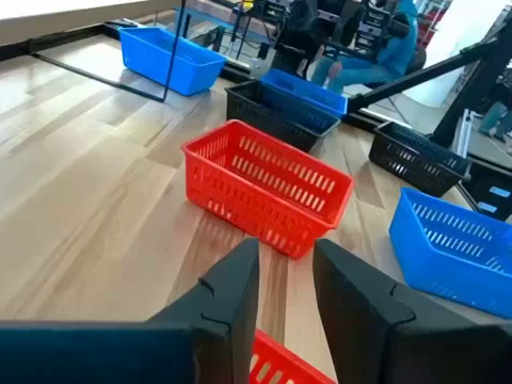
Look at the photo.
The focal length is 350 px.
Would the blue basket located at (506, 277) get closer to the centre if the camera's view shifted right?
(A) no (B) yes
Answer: B
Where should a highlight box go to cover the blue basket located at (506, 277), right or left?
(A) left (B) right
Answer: B
